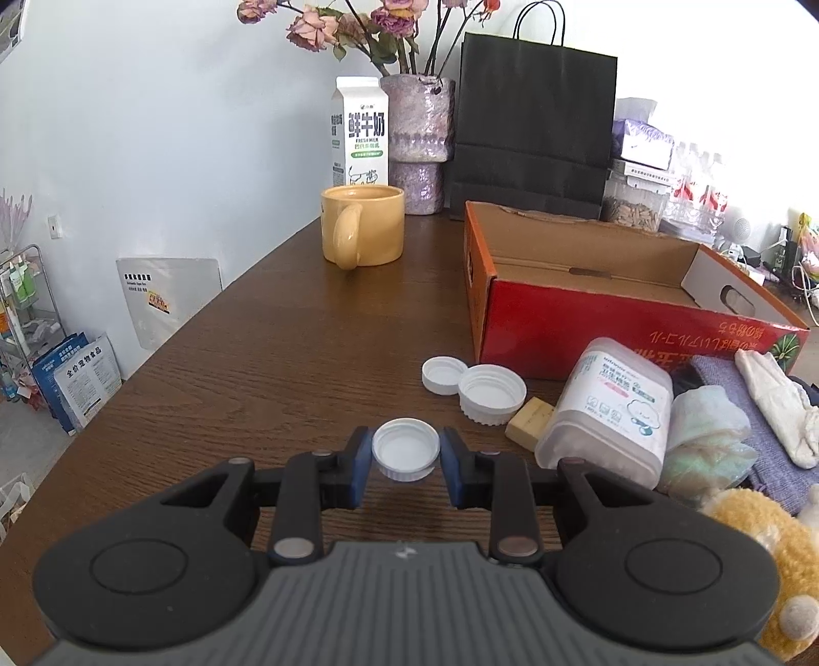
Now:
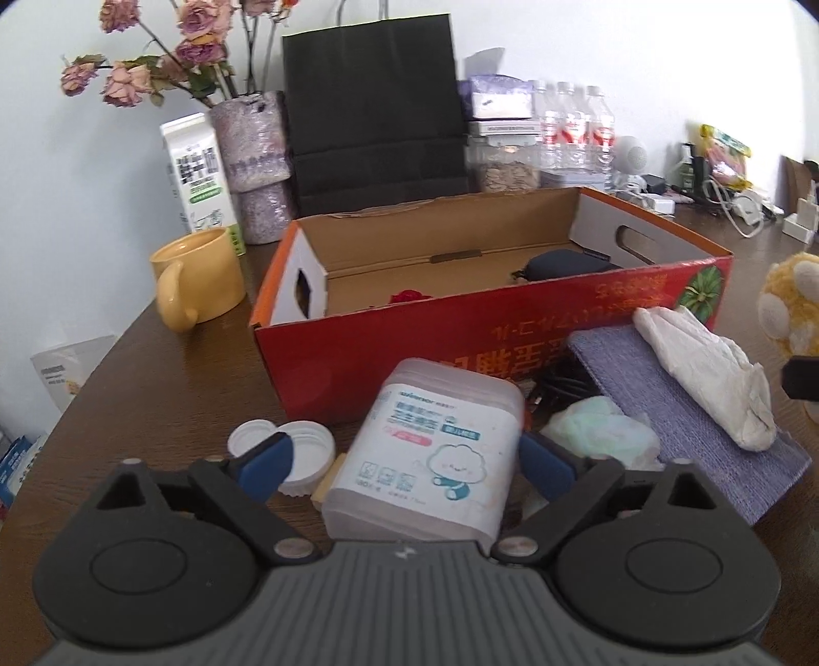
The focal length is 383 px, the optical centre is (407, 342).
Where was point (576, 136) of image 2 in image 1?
[695, 195]
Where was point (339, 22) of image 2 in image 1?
[517, 34]
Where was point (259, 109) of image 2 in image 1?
[433, 91]
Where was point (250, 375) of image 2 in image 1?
[424, 323]
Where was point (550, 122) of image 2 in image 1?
[677, 177]
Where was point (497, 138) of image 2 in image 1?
[635, 180]
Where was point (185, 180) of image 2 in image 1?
[352, 134]
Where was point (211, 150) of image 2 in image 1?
[382, 115]
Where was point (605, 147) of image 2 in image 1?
[718, 212]
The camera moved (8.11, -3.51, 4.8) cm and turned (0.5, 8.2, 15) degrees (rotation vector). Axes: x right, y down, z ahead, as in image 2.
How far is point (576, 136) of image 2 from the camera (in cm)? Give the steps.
Match in image 1: (695, 195)
Lens distortion: too large to triangulate
Depth ≈ 56.0 cm
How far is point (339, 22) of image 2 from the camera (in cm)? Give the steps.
Match in image 1: (517, 34)
Lens distortion: too large to triangulate
Depth ≈ 45.5 cm
